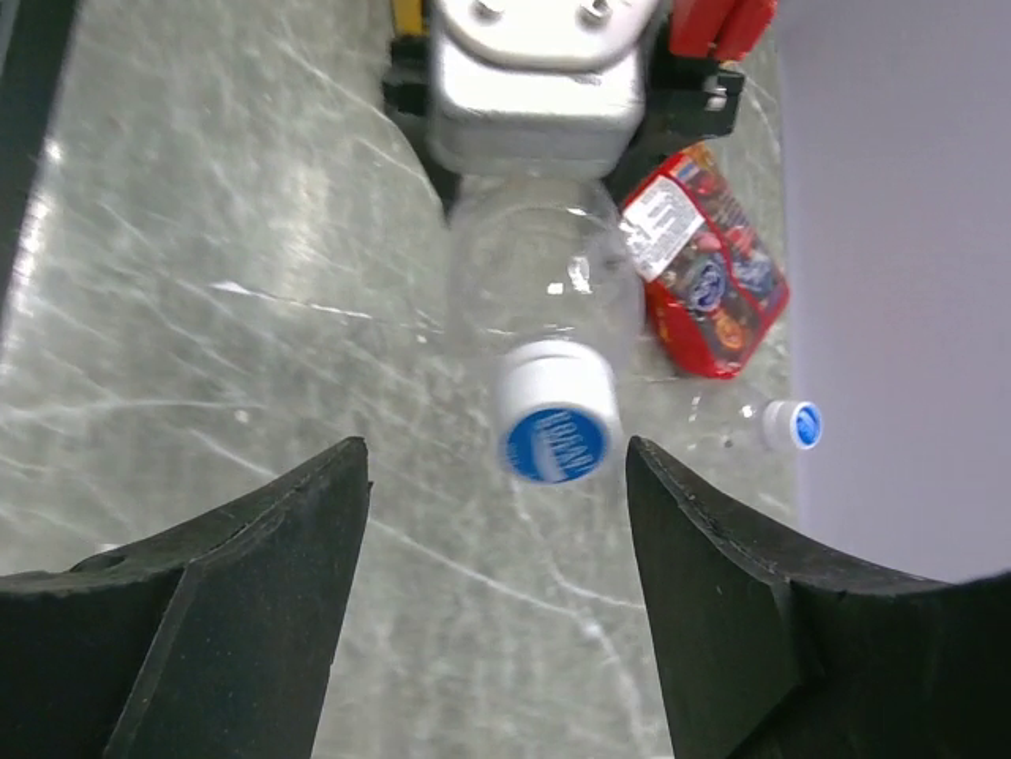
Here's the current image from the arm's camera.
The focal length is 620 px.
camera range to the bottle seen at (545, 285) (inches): 6
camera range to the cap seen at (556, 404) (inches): 5
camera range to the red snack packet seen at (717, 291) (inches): 23
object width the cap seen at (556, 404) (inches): 1
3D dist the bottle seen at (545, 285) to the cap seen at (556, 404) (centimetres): 4
